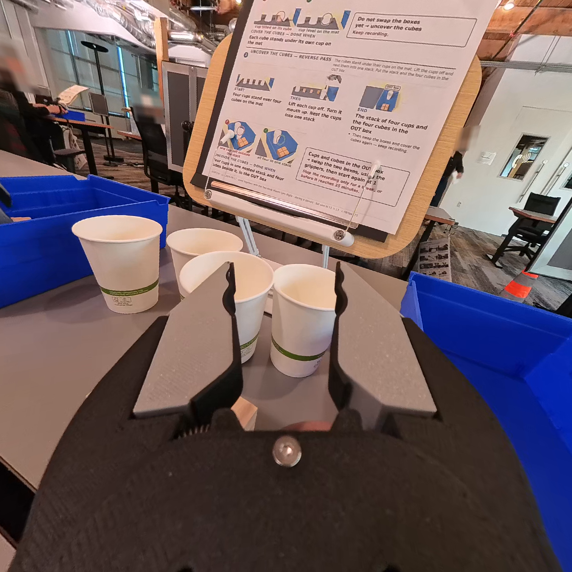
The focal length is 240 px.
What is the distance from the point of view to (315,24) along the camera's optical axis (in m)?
0.292

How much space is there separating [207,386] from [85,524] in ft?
0.102

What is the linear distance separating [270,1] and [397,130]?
246 millimetres

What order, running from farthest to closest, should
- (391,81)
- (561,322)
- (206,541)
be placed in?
1. (561,322)
2. (391,81)
3. (206,541)

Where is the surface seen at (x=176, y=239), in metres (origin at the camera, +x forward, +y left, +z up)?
(0.302, 0.138, 0.059)

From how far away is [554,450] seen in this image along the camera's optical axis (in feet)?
0.833

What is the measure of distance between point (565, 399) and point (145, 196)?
0.706 m

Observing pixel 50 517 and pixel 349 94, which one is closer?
pixel 50 517

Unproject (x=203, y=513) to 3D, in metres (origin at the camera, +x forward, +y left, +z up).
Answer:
(0.041, 0.014, -0.039)

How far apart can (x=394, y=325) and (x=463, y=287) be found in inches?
12.66

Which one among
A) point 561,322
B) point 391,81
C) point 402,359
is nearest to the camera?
point 402,359

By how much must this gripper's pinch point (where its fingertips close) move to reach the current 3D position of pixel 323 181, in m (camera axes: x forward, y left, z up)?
(0.142, -0.046, 0.113)

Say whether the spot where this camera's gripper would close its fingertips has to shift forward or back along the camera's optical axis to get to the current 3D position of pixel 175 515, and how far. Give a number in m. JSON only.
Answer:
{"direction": "back", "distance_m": 0.111}

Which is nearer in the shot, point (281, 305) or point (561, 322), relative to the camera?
point (281, 305)

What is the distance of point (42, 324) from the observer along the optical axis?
0.280 metres

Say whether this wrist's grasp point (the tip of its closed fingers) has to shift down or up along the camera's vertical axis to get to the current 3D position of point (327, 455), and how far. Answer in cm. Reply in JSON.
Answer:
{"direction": "down", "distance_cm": 4.9}

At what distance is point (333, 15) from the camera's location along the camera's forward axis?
28.4cm

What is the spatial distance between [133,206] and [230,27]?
642.2 centimetres

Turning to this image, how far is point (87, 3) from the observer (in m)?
4.609

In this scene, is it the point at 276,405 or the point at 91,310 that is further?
the point at 91,310

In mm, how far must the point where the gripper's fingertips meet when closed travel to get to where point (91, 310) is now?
304

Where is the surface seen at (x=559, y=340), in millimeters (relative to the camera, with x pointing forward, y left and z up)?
(312, -356, -70)

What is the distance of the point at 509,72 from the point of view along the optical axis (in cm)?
458.3

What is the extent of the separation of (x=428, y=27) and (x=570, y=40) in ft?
23.589

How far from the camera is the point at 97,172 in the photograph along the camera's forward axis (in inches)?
160.63

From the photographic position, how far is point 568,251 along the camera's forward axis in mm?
487

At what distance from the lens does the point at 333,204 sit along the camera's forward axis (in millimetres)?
291
